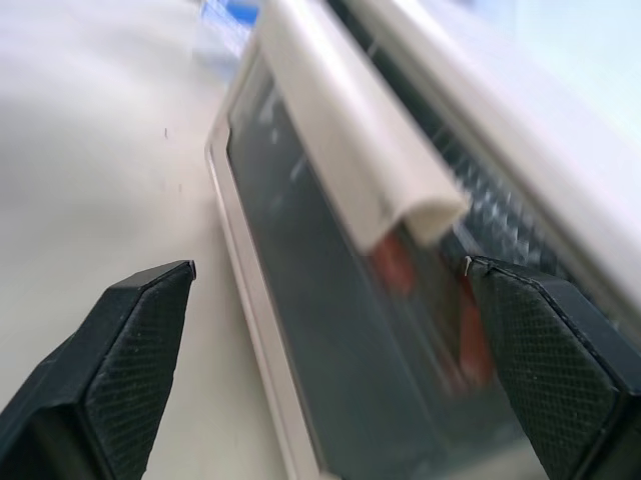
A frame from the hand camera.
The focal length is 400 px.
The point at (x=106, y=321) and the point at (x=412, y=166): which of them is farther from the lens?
point at (x=412, y=166)
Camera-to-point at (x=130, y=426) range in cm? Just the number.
6.6
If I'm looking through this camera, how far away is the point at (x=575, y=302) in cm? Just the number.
6.9
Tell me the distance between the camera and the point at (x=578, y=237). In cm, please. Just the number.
9.3
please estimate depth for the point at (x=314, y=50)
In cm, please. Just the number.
13.4
